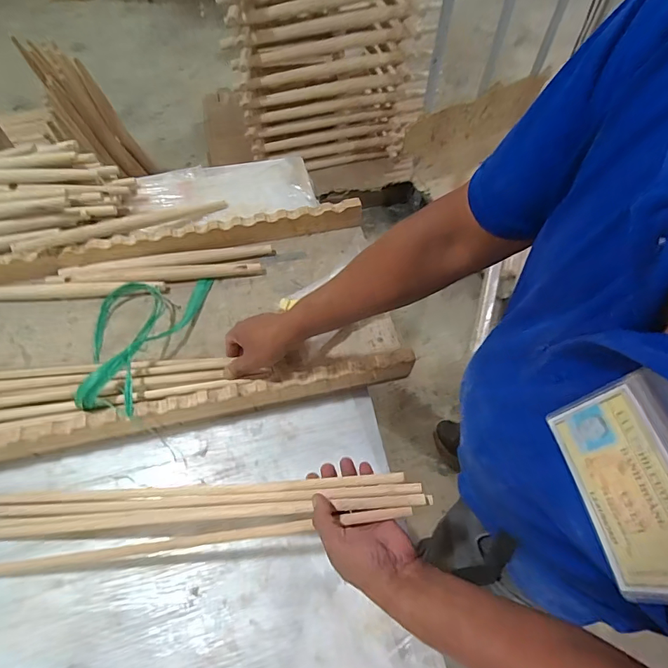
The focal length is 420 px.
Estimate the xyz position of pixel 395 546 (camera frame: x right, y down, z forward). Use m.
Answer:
(0.066, 0.229, 0.454)

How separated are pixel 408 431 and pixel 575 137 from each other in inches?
49.54

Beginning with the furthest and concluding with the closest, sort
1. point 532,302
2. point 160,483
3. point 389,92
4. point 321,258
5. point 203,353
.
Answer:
point 389,92 → point 321,258 → point 203,353 → point 160,483 → point 532,302

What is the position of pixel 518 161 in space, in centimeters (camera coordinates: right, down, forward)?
(14.1, -13.1, 32.1)

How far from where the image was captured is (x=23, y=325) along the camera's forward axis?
2.362 feet

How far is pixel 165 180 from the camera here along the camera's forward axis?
923 millimetres

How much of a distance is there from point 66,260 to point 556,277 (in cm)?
78.4

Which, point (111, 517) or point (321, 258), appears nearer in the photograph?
point (111, 517)

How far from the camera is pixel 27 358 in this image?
692 millimetres

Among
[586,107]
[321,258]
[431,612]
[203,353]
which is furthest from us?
[321,258]

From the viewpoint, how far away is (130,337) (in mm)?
722

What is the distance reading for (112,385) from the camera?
0.65 metres

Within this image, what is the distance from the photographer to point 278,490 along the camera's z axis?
52.9 centimetres

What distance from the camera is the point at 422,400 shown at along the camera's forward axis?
1.51m

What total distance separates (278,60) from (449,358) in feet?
4.27

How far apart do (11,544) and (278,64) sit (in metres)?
1.68

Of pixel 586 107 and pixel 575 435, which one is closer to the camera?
pixel 575 435

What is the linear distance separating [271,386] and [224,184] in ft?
1.70

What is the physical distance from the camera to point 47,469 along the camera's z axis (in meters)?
0.62

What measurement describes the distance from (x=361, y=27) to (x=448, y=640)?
5.956 feet

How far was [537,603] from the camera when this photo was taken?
496 millimetres

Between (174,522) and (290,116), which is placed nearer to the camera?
(174,522)

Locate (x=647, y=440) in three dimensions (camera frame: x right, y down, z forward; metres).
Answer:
(0.147, 0.050, 0.198)
